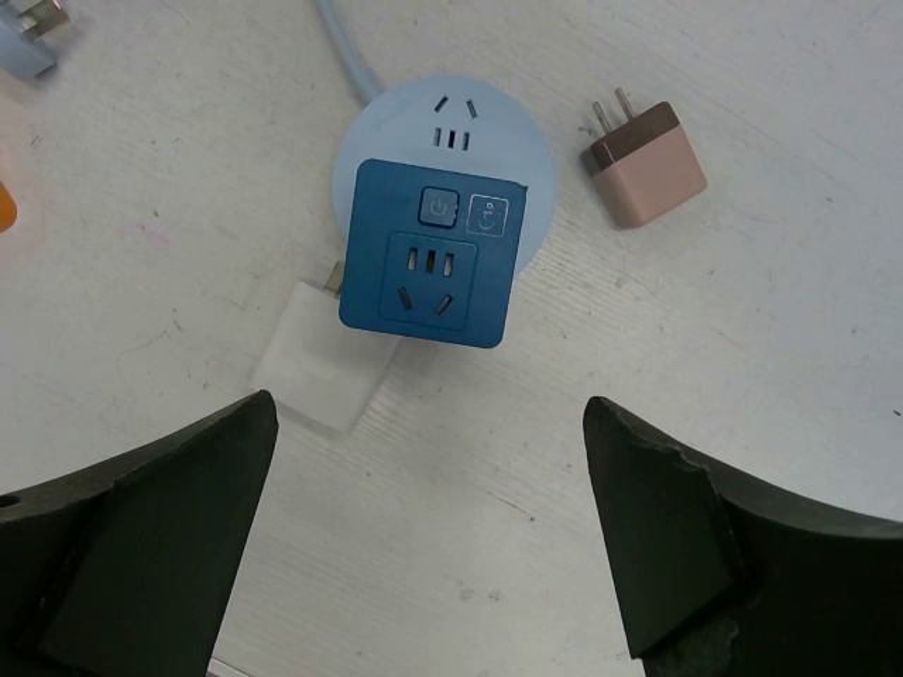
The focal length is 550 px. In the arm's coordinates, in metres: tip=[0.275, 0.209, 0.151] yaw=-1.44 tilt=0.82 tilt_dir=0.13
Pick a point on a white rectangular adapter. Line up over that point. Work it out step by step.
White rectangular adapter: pixel (322, 364)
Where the gripper would land: (439, 361)
Error right in the image ≈ -0.052 m
Error up in the image ≈ 0.001 m
Image right, in the arm's axes = (cos(yaw), sin(yaw)) = (cos(-1.44), sin(-1.44)) = (0.130, -0.991)
Image up, in the arm's axes = (-sin(yaw), cos(yaw)) = (0.991, 0.130)
Move = error right * image right + error up * image up = -0.052 * (0.130, -0.991) + 0.001 * (0.991, 0.130) = (-0.006, 0.052) m
Target = tip + move = (0.275, 0.209) + (-0.006, 0.052) = (0.269, 0.261) m
Distance to move = sqrt((-0.006)^2 + 0.052^2) = 0.052 m
Lined up already (within 0.02 m)? 0.052 >= 0.02, so no
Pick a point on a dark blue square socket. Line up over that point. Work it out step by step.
Dark blue square socket: pixel (431, 254)
Where the gripper would land: (439, 361)
Error right in the image ≈ -0.001 m
Error up in the image ≈ 0.046 m
Image right, in the arm's axes = (cos(yaw), sin(yaw)) = (cos(-1.44), sin(-1.44)) = (0.130, -0.991)
Image up, in the arm's axes = (-sin(yaw), cos(yaw)) = (0.991, 0.130)
Move = error right * image right + error up * image up = -0.001 * (0.130, -0.991) + 0.046 * (0.991, 0.130) = (0.045, 0.007) m
Target = tip + move = (0.275, 0.209) + (0.045, 0.007) = (0.320, 0.216) m
Distance to move = sqrt(0.045^2 + 0.007^2) = 0.046 m
Lined up already (within 0.02 m)? 0.046 >= 0.02, so no
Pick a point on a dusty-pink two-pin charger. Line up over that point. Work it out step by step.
Dusty-pink two-pin charger: pixel (646, 169)
Where the gripper would land: (439, 361)
Error right in the image ≈ 0.094 m
Error up in the image ≈ 0.089 m
Image right, in the arm's axes = (cos(yaw), sin(yaw)) = (cos(-1.44), sin(-1.44)) = (0.130, -0.991)
Image up, in the arm's axes = (-sin(yaw), cos(yaw)) = (0.991, 0.130)
Move = error right * image right + error up * image up = 0.094 * (0.130, -0.991) + 0.089 * (0.991, 0.130) = (0.100, -0.082) m
Target = tip + move = (0.275, 0.209) + (0.100, -0.082) = (0.375, 0.127) m
Distance to move = sqrt(0.100^2 + (-0.082)^2) = 0.129 m
Lined up already (within 0.02 m)? 0.129 >= 0.02, so no
